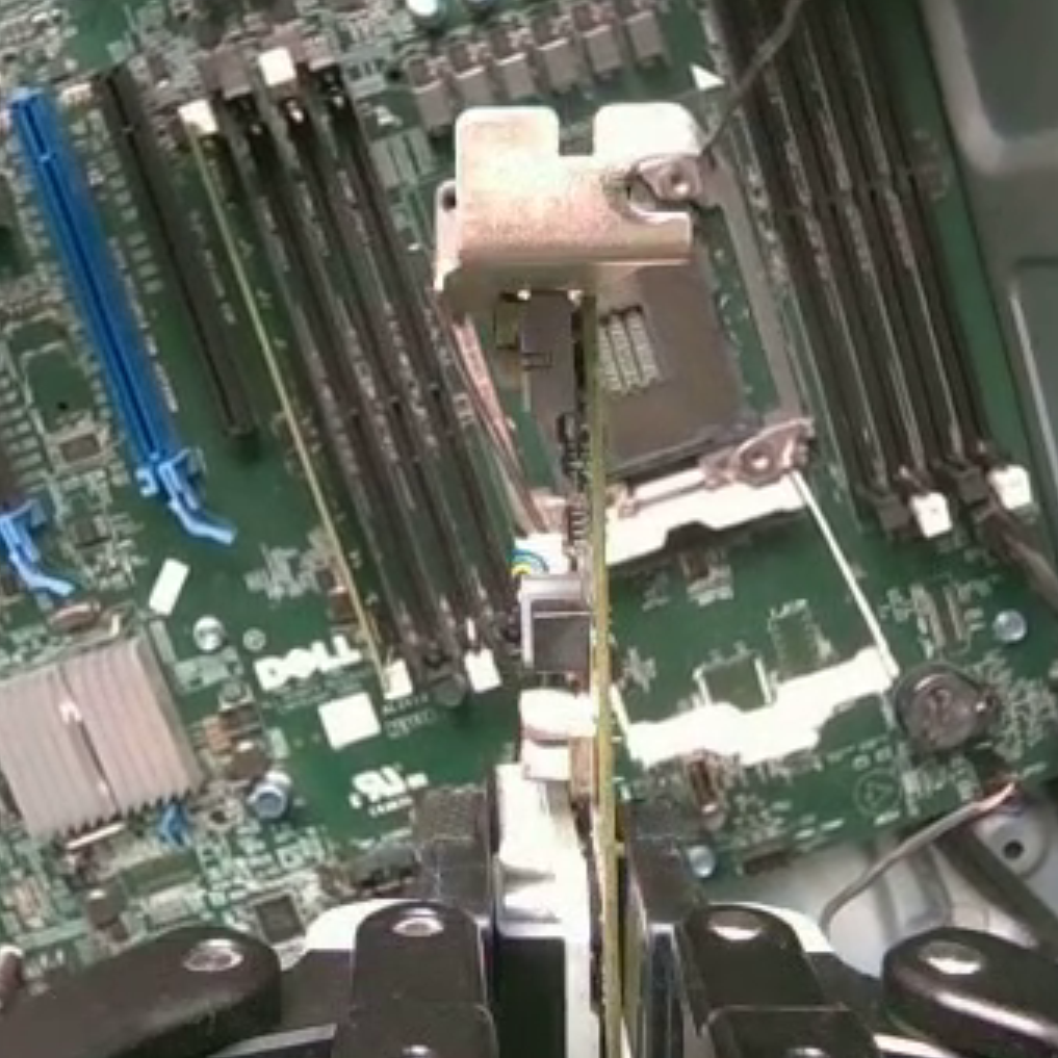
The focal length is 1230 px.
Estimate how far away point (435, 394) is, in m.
0.299
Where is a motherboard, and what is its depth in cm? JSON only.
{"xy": [731, 669], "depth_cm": 31.6}
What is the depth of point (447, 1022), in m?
0.088
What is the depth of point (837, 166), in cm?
29.7
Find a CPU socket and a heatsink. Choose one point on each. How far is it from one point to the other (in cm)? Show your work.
CPU socket: pixel (685, 372), depth ~ 30.2 cm
Heatsink: pixel (85, 734), depth ~ 30.3 cm
Gap in the image plane ~ 17.3 cm
Depth gap = 30.3 - 30.2 = 0.1 cm
Distance = sqrt(gap in the image plane**2 + depth gap**2) = sqrt(17.3**2 + 0.1**2) = 17.3 cm
